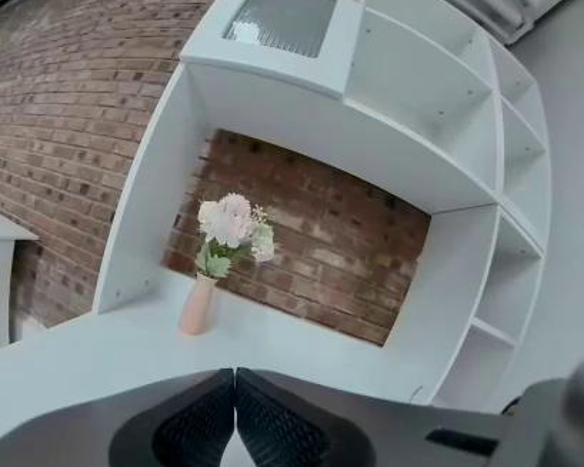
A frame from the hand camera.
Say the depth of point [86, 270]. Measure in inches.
roughly 20.5 inches
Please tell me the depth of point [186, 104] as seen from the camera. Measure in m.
roughly 0.382 meters
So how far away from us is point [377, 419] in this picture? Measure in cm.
roughly 5.7 centimeters
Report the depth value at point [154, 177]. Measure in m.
roughly 0.362 meters
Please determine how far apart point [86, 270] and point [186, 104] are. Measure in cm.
roughly 64.4 centimeters
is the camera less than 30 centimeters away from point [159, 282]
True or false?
false
